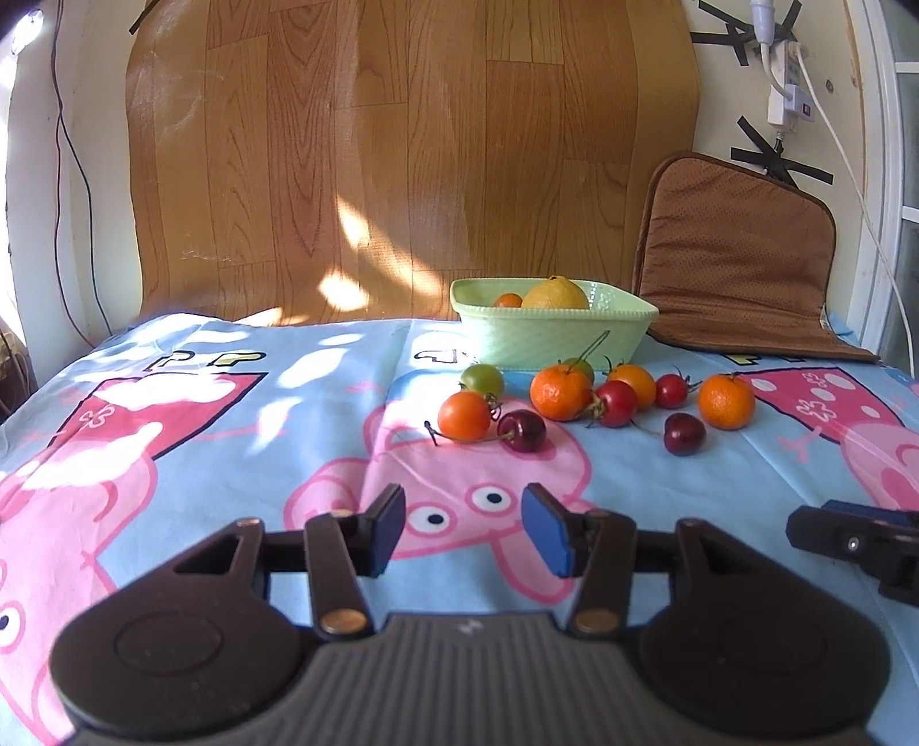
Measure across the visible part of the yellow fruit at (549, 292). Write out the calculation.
Actual size: about 5.3 cm
Opposite edges: (528, 292), (583, 292)
Size in the image = 583 - 528 = 55 px
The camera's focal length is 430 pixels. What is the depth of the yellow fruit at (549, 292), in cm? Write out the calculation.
Distance from the camera = focal length * actual size / size in the image = 430 * 5.3 / 55 = 41.4 cm
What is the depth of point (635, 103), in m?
0.397
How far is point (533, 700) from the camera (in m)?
0.043
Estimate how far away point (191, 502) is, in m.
0.186
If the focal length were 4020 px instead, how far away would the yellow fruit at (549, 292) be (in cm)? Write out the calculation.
Distance from the camera = focal length * actual size / size in the image = 4020 * 5.3 / 55 = 387.4 cm
